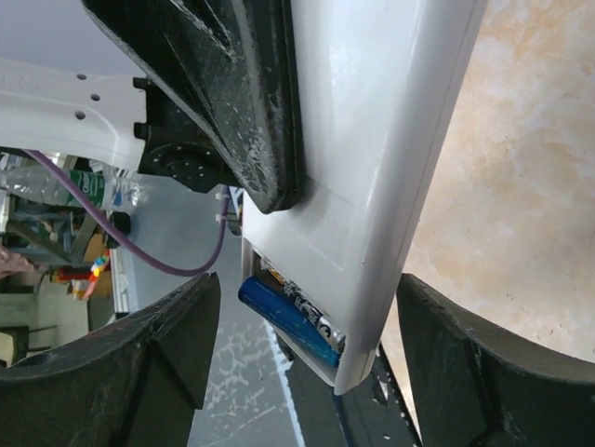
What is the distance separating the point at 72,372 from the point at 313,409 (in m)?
0.329

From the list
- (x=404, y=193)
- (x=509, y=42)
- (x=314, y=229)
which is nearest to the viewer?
(x=404, y=193)

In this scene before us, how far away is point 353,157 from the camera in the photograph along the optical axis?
3.15 inches

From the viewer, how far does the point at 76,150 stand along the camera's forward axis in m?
0.328

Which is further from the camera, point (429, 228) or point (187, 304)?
point (429, 228)

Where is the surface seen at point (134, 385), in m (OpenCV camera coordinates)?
(-0.032, 0.032, 0.081)

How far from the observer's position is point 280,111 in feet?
0.280

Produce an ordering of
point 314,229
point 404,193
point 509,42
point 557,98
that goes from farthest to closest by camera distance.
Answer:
1. point 509,42
2. point 557,98
3. point 314,229
4. point 404,193

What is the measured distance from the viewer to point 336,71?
7.7cm

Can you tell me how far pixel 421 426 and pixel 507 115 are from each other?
21.5cm

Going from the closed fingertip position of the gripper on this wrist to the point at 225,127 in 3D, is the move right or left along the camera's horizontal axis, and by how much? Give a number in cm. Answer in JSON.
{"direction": "left", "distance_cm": 2.1}

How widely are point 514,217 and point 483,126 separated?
0.066 metres

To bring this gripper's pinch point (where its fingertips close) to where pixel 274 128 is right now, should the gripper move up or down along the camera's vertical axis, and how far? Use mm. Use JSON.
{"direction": "up", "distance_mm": 42}

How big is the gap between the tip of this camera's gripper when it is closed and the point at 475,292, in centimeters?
16.0

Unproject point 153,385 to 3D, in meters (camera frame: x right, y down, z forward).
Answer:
(-0.032, 0.036, 0.091)

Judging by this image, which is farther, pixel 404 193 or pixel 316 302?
pixel 316 302

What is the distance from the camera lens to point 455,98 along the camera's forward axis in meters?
0.072

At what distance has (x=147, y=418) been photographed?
0.087 m

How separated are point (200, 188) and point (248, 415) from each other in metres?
0.246

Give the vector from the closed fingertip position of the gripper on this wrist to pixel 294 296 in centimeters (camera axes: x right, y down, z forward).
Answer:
(-0.4, 0.1, -2.4)

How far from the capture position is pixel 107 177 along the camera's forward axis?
0.746 metres

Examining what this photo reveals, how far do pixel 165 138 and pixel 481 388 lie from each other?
1.017 feet

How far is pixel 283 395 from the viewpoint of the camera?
15.41 inches

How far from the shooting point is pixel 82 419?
0.207 ft

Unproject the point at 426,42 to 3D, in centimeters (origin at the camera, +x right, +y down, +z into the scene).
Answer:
(2.0, -2.8, 6.1)
